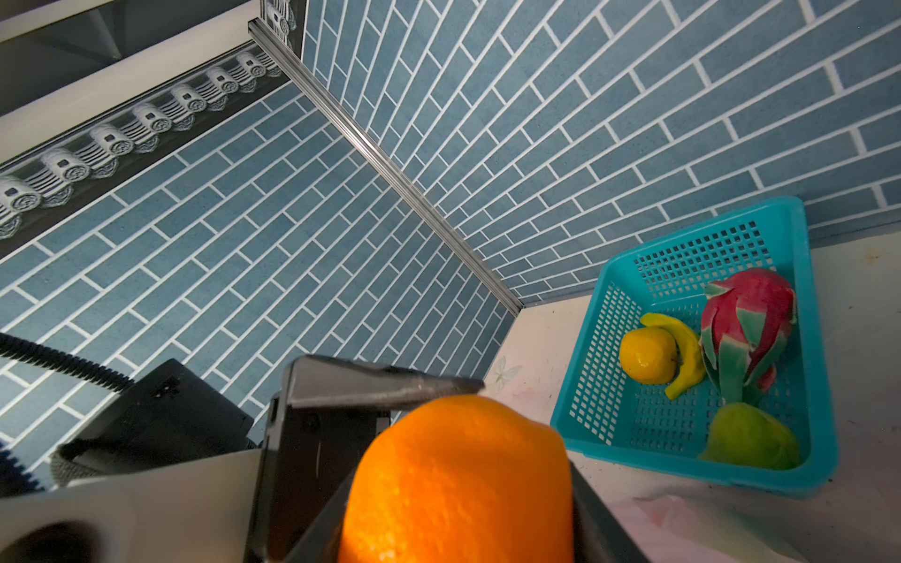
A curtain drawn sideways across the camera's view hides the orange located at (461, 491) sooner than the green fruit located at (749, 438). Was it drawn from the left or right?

Left

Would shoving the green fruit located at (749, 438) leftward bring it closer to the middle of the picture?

Yes

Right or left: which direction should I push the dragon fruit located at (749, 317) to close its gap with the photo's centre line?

Left

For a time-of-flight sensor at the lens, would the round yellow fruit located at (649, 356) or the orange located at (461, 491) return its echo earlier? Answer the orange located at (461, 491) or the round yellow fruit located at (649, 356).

The orange

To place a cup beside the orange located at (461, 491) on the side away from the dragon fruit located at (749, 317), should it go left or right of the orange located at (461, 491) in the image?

Left

